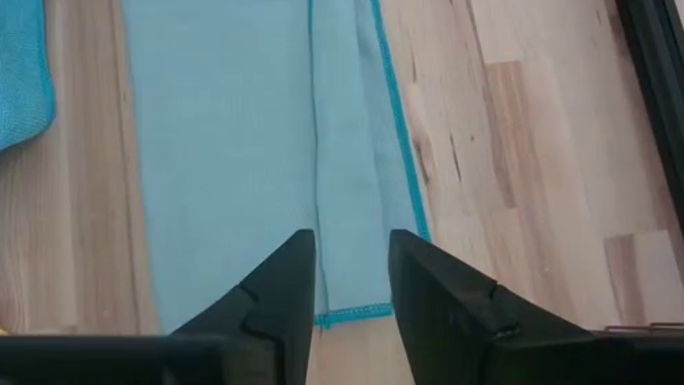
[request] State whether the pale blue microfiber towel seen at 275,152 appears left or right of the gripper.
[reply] left
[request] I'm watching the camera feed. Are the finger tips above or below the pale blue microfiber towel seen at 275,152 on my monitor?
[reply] below
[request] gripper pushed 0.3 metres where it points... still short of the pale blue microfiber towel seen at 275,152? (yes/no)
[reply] no
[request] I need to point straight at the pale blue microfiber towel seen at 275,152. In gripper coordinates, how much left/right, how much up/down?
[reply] 0.031 metres left, then 0.028 metres down
